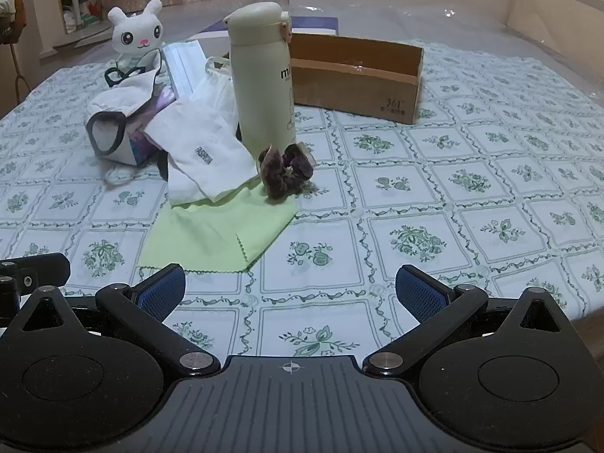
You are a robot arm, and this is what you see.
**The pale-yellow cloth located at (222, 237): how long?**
The span of the pale-yellow cloth located at (222, 237) along its longest direction is 6.2 in.

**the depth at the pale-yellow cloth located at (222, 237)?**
The camera is separated from the pale-yellow cloth located at (222, 237) by 11.4 in.

